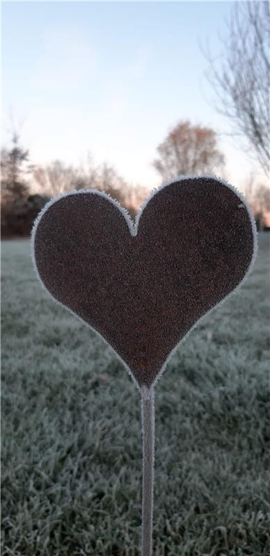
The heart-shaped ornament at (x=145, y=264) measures 0.145 m across.
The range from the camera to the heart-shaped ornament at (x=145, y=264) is 0.479 m.
